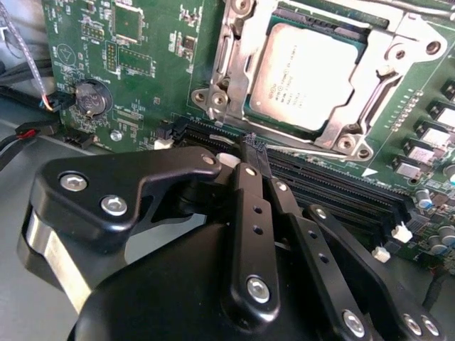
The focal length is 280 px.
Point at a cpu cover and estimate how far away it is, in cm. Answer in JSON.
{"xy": [354, 117], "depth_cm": 13.5}
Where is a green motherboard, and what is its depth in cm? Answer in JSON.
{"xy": [135, 63], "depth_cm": 15.6}
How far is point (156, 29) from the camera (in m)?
0.142
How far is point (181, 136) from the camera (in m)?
0.164
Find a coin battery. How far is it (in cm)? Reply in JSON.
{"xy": [90, 97], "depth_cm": 17.0}
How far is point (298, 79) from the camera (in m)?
0.130
